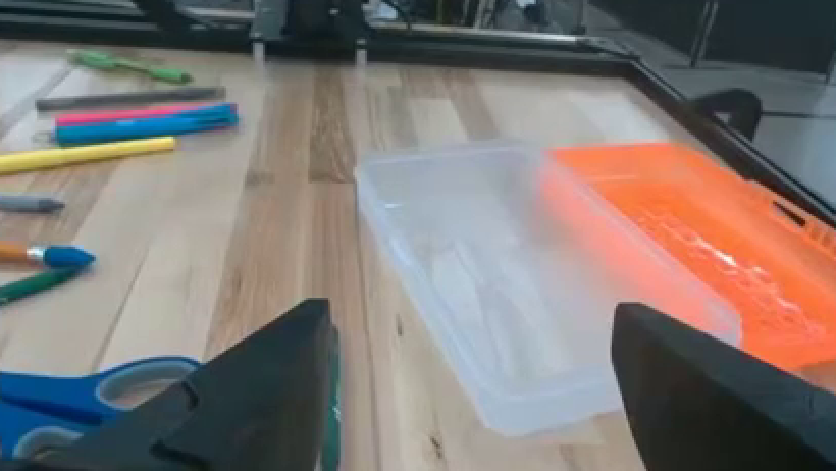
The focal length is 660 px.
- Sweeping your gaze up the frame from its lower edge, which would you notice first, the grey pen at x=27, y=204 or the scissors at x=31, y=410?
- The scissors
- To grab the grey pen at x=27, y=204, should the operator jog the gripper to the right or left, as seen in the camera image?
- Left
